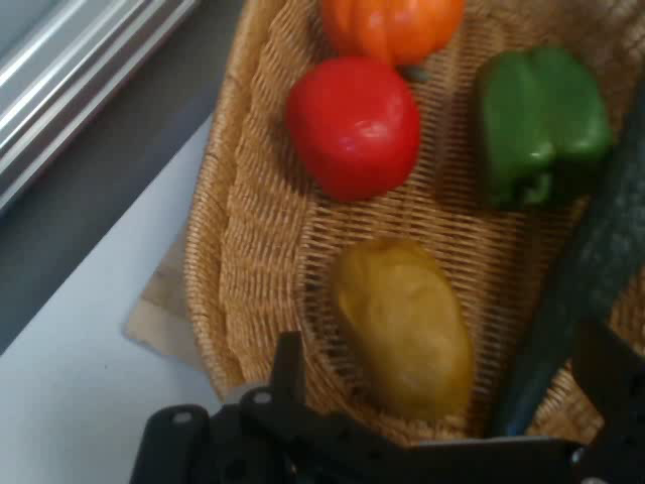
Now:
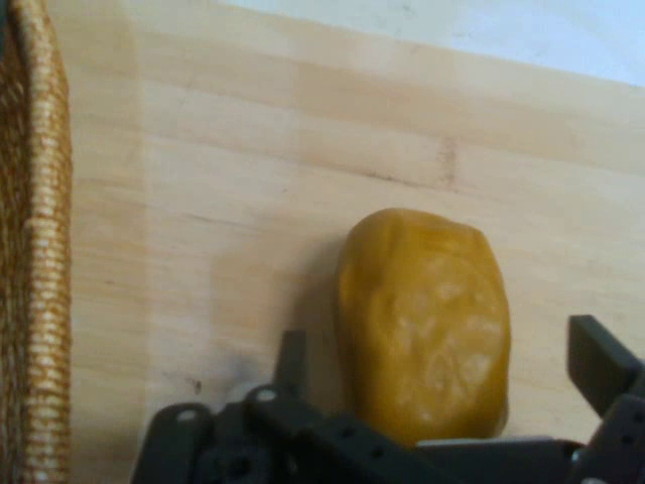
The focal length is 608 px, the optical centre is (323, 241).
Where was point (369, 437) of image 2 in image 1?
on the gripper
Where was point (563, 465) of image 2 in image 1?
on the gripper
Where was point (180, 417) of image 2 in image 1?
on the gripper
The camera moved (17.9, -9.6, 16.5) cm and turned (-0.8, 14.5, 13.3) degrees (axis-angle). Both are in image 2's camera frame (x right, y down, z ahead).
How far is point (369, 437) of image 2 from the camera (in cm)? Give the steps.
Match in image 1: it moves with the camera, so can't triangulate
Estimated depth ~ 10.7 cm
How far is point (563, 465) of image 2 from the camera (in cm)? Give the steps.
Match in image 1: it moves with the camera, so can't triangulate
Estimated depth ~ 10.7 cm
